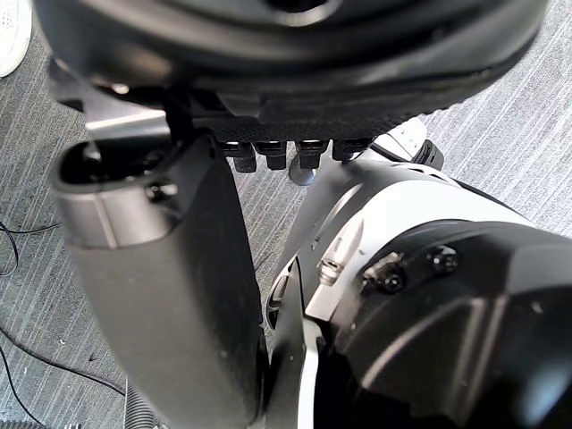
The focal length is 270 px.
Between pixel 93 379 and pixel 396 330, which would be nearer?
pixel 396 330

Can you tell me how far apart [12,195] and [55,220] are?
123mm

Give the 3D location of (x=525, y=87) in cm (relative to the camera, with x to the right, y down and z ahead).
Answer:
(46.8, -26.5, 53.8)

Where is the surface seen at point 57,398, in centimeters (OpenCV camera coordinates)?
(-64.7, 49.4, 73.0)

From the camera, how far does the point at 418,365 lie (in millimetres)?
68

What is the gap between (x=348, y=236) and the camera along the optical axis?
0.096 m

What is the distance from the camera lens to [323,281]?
0.089 m

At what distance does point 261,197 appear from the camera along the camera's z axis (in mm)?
611

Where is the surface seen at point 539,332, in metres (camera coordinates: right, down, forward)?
(0.059, 0.027, 0.064)

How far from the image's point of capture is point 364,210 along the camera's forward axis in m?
0.096

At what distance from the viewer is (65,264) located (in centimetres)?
66.0

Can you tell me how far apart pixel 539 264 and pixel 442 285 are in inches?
1.02

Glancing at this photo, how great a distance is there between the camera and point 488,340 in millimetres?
67

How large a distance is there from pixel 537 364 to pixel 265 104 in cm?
8.7

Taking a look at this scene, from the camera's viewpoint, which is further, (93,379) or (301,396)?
(93,379)

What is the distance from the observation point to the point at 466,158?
0.569 m

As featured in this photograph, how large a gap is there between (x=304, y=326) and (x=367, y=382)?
0.025 meters

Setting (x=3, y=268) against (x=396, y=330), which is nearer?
(x=396, y=330)

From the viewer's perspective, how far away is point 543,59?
52.6 cm

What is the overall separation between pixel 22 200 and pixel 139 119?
853 millimetres
